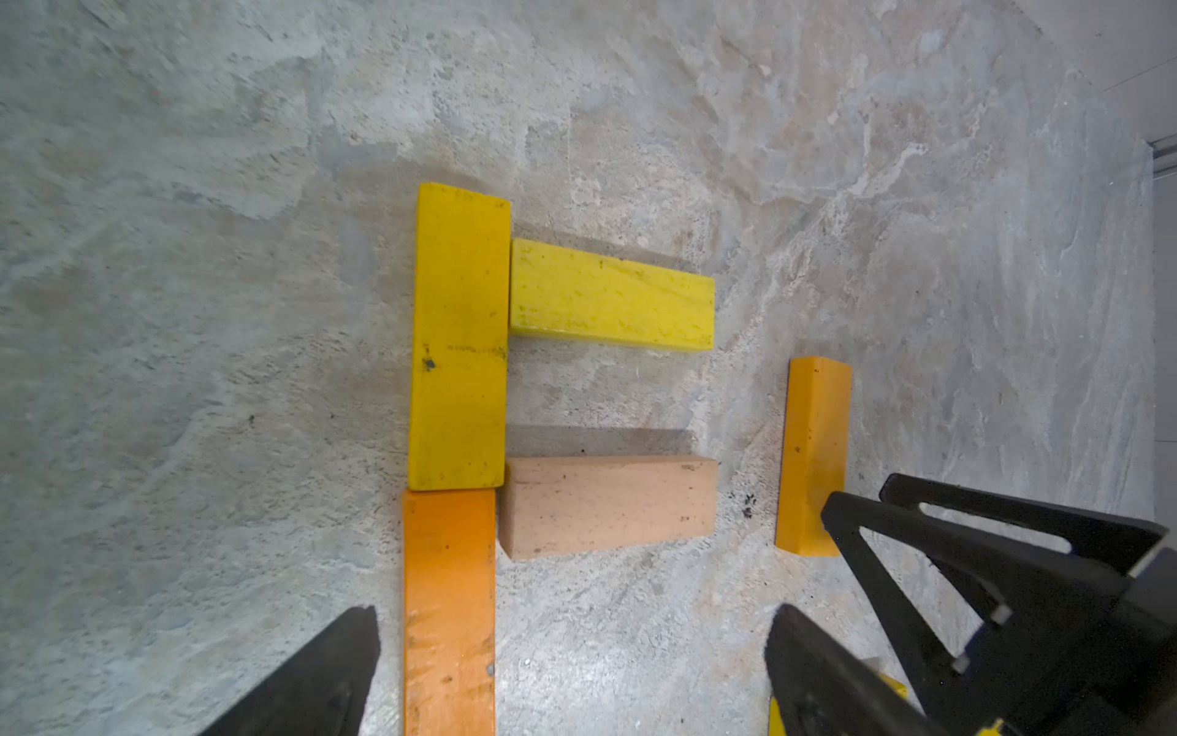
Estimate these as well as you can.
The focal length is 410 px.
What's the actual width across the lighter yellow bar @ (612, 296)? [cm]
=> My estimate is 2.9 cm.
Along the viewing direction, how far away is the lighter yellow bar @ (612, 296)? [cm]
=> Roughly 15.0 cm from the viewpoint.
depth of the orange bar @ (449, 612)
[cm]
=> About 12.7 cm from the camera.
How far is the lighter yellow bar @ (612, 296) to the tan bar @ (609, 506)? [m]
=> Straight line: 0.071 m.
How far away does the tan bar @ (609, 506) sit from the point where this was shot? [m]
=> The depth is 0.147 m.
